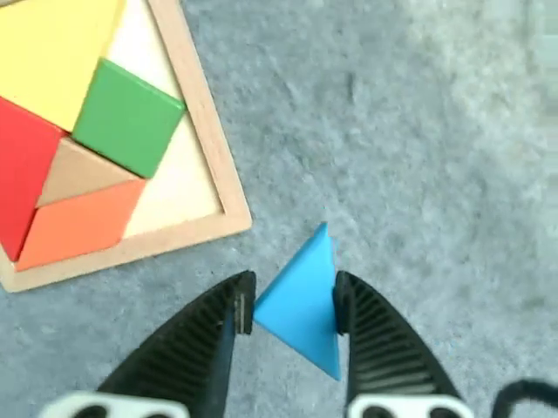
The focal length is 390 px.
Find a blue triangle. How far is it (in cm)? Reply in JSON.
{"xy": [295, 309], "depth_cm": 11.9}
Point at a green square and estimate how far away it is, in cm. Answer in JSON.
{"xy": [128, 119], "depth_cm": 16.4}
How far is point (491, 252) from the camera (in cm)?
19.8
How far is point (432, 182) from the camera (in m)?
0.186
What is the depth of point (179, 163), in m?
0.177
